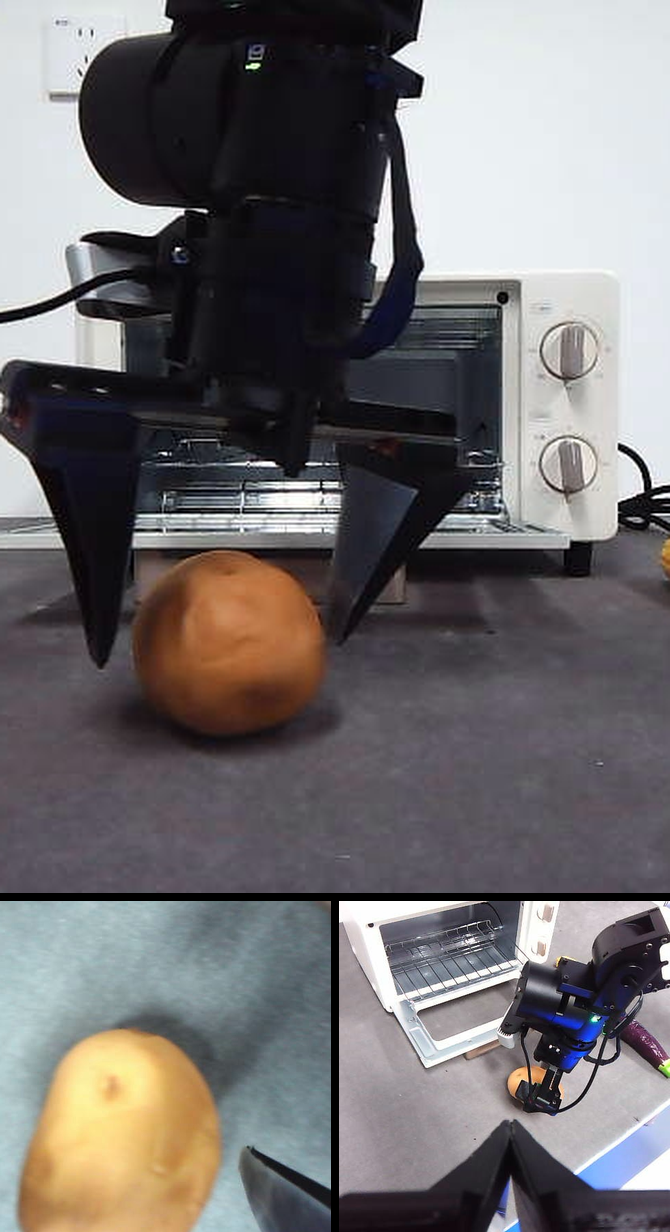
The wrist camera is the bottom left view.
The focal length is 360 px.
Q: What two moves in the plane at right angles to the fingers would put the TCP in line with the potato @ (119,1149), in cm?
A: 0.1 cm to the left; 2.0 cm up
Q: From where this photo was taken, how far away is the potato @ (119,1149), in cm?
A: 9.9 cm
